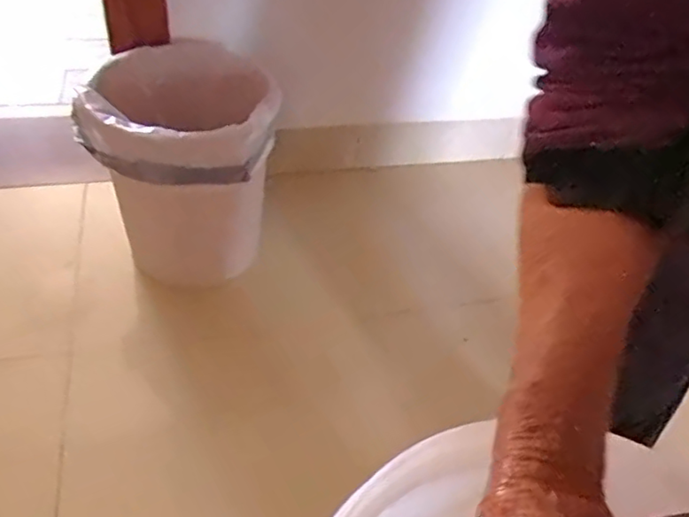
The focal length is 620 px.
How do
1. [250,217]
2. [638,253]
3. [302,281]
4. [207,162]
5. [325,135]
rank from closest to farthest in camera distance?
[638,253], [207,162], [250,217], [302,281], [325,135]

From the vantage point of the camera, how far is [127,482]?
1001mm

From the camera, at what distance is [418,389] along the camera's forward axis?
1.10m

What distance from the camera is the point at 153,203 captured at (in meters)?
0.81

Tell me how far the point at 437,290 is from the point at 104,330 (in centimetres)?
72.2

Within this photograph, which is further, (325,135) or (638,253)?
(325,135)

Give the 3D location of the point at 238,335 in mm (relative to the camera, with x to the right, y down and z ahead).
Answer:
(-171, 124, 1005)

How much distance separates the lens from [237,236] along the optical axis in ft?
3.00

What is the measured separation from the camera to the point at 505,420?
27.1cm

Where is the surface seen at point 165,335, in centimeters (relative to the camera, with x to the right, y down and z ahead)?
(-27.7, 12.0, 95.9)

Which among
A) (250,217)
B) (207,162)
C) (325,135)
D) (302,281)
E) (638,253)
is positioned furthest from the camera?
(325,135)

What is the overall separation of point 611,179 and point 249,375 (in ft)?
2.74

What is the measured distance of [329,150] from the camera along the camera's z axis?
118.7cm

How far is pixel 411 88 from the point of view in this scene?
1.15 meters

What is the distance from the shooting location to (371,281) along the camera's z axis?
1.02 metres

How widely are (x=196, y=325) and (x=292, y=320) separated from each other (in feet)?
0.51

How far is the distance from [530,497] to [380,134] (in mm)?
1034

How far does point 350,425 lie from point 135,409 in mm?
367

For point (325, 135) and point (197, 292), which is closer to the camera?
point (197, 292)

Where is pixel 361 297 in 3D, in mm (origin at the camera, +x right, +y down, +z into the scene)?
(29, 64, 1025)

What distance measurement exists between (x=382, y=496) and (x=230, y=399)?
713mm

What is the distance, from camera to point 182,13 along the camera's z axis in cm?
105.9

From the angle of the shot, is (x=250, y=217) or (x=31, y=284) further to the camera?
(x=31, y=284)
